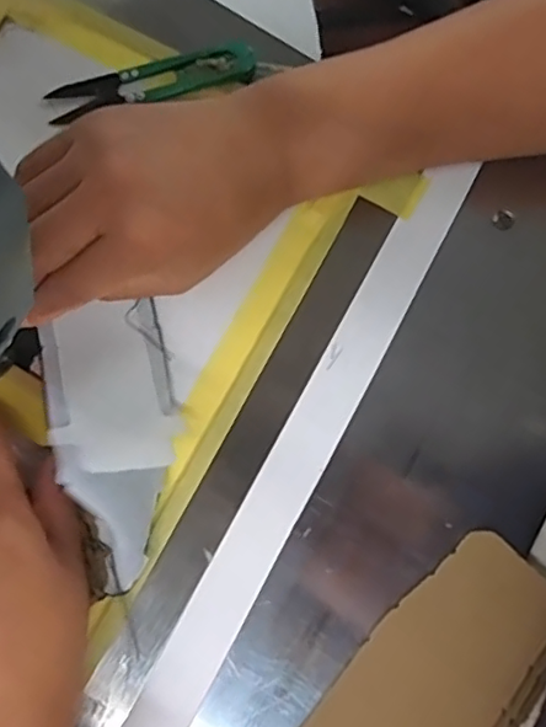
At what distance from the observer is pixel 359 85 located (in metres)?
0.283

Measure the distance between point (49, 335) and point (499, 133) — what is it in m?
0.217

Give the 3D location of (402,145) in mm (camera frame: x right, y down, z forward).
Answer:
(55, -93, 294)

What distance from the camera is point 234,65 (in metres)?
0.336

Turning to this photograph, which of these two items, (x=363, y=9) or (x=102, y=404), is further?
(x=363, y=9)

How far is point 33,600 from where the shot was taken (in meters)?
0.247

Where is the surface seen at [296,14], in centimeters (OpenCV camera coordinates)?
(1.2, -17.4, 33.9)

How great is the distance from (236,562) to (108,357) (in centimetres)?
10.6

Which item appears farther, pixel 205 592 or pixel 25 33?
pixel 25 33

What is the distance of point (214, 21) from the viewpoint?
382 mm

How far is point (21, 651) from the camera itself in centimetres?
24.1

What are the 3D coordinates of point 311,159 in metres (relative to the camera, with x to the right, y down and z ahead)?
(0.016, -0.088, 0.296)

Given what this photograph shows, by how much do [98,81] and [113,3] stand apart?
71mm

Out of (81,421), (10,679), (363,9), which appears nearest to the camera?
(10,679)

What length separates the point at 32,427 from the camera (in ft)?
0.989

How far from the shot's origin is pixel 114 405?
29.4 cm

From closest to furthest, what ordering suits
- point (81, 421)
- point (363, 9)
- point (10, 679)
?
point (10, 679), point (81, 421), point (363, 9)

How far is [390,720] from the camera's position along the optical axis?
11.54 inches

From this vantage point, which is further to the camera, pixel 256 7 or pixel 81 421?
pixel 256 7

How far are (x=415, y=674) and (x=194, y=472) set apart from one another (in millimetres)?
125

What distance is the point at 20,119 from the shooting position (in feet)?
1.108

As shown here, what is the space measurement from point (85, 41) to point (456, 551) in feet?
1.009

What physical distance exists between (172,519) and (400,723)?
127 millimetres
